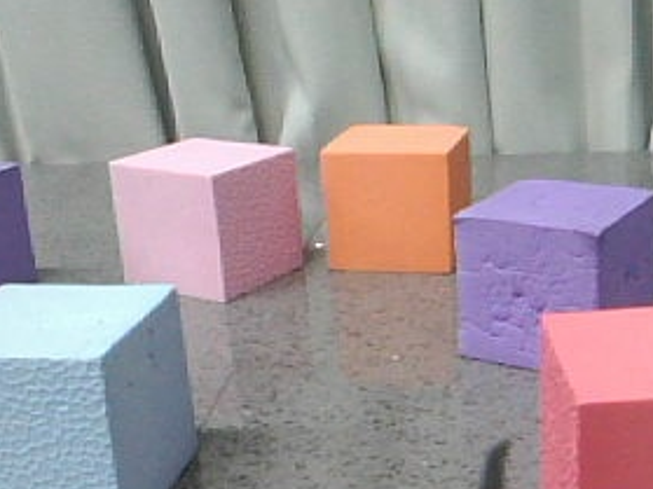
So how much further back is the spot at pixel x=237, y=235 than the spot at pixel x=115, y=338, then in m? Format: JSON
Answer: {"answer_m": 0.197}
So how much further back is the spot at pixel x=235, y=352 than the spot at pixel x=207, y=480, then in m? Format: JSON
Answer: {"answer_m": 0.101}
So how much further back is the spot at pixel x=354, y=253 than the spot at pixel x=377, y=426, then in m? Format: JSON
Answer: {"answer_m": 0.160}
